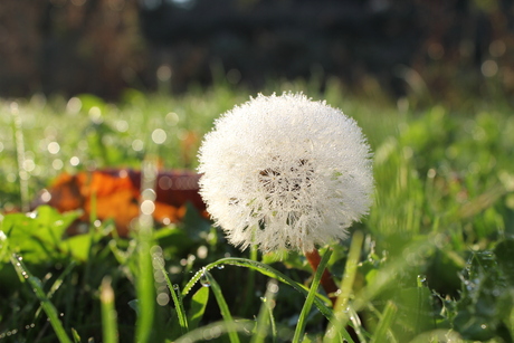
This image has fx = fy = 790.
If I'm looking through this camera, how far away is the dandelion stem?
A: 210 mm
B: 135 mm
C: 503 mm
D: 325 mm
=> A
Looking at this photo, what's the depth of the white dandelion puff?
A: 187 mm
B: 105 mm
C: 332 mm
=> A
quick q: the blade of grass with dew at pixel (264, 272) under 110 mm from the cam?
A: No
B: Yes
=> A
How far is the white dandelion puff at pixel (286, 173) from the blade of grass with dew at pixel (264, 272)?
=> 26 mm
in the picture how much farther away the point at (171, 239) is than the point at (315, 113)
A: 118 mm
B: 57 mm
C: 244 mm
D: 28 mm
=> B
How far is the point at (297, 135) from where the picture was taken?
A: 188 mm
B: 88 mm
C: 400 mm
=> A
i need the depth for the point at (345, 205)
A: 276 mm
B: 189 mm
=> B
